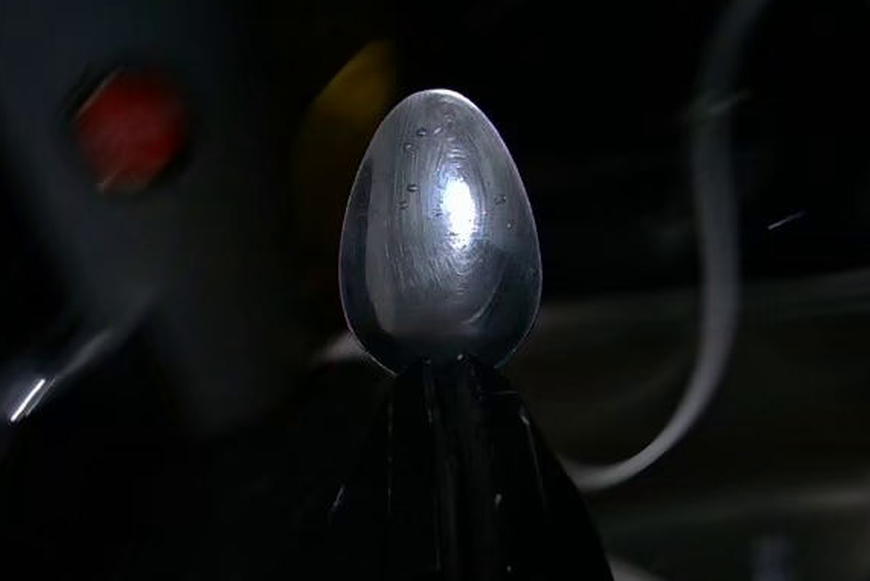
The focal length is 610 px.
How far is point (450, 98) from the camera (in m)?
0.12
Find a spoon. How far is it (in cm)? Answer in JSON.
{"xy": [441, 237], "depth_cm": 12.2}
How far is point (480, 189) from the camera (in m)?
0.12
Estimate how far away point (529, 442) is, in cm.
7.9
